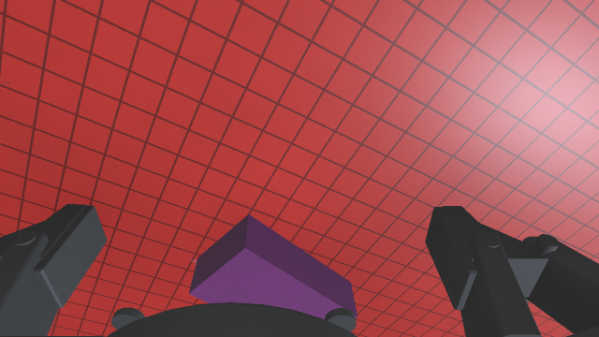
Tell me the sideways offset of point (546, 159) relative to the end effector. Measure in centimeters. Use a full sentence. Laterally, point (546, 159) lies away from the gripper tips by 8.7 cm right.
sideways + vertical offset from gripper axis to point (571, 85)
Measure in centimeters. Use a full sentence. Getting the TCP in line with point (571, 85) takes 8.5 cm right and 4.1 cm up.
How should the TCP move, along its own three axes, to reach the block at (268, 273)? Measure in centimeters. Use a full sentence. Relative to the jaws and in their own frame, the block at (268, 273) is 0.1 cm right, 1.3 cm down and 0.8 cm back.
tool tip to point (512, 32), distance please
Measure in centimeters. Tell me briefly. Measured from the fingertips, point (512, 32) is 8.4 cm away.
What is the depth value of point (546, 159)? Measure in centimeters. Use a full sentence. Relative to the camera, point (546, 159) sits at a depth of 11.0 cm.
Estimate the vertical offset, in the tool frame, from the end-effector axis to point (546, 159). Measure in centimeters. Use a full sentence. According to the wrist camera, point (546, 159) sits relative to the claw's center line at 1.7 cm up.
